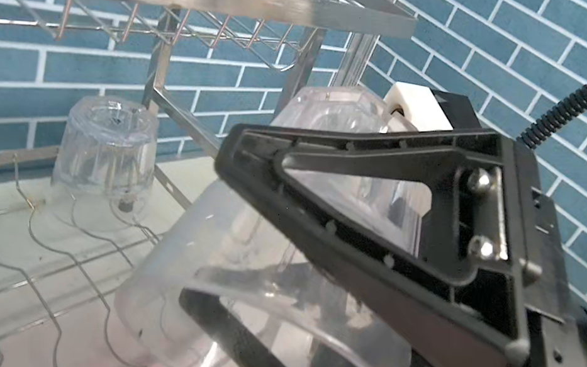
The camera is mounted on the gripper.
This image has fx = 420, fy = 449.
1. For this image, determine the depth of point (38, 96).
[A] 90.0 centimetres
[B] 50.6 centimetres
[B] 50.6 centimetres
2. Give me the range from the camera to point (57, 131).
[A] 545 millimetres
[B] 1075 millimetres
[A] 545 millimetres
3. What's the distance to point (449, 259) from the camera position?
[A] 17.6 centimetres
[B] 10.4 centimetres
[B] 10.4 centimetres
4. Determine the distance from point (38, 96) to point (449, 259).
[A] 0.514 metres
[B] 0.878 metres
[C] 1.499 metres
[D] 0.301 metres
[A] 0.514 metres
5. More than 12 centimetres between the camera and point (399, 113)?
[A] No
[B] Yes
[B] Yes
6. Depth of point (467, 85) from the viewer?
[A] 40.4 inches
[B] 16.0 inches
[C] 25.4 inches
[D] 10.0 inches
[C] 25.4 inches
